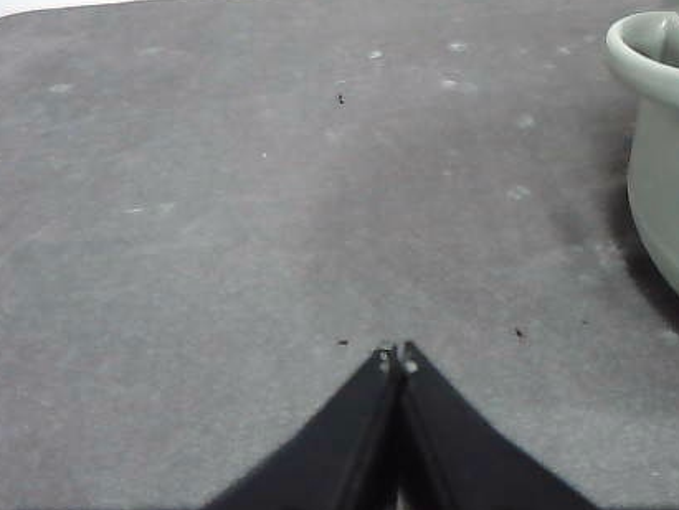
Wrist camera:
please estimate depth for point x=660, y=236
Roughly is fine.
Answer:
about 28 cm
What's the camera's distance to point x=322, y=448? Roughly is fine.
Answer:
about 9 cm
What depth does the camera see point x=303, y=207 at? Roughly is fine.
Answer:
about 40 cm
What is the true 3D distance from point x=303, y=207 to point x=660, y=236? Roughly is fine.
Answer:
about 19 cm
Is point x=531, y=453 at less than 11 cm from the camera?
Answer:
no
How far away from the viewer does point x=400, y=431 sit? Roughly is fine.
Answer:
about 11 cm
